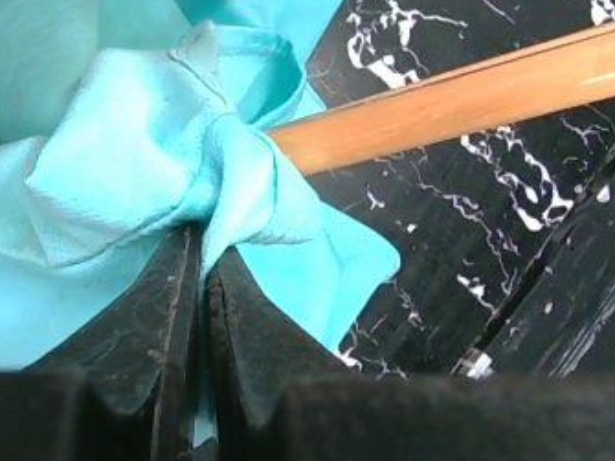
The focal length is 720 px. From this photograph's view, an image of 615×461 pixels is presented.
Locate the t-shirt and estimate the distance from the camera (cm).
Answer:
(114, 169), 13.0 cm

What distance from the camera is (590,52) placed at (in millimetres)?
191

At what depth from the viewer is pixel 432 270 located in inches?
20.22

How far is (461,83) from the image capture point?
0.193m

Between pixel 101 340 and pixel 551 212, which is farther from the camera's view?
pixel 551 212

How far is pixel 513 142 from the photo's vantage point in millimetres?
524

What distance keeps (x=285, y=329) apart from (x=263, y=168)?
0.044 metres

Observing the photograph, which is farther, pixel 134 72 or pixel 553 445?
pixel 134 72

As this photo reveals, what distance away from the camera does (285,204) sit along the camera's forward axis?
0.436ft

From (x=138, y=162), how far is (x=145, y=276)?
0.088 ft

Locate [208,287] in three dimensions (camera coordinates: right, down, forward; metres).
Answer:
(-0.016, 0.009, 0.117)

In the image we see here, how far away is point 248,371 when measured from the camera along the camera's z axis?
0.260ft

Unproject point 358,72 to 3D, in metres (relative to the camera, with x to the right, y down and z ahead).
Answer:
(0.032, -0.102, 0.463)

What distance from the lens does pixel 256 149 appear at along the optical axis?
5.19 inches

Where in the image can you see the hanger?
[557,70]

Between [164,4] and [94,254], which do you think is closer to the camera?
[94,254]

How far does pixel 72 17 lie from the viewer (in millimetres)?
251

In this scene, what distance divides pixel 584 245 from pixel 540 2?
0.183 m
